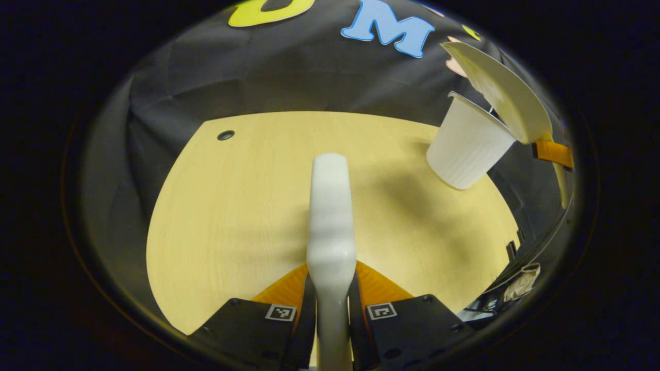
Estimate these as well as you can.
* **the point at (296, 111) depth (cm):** 51.5
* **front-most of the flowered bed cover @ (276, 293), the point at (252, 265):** can't see any flowered bed cover
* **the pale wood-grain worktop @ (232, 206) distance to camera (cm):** 27.6
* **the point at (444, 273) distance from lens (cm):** 22.3
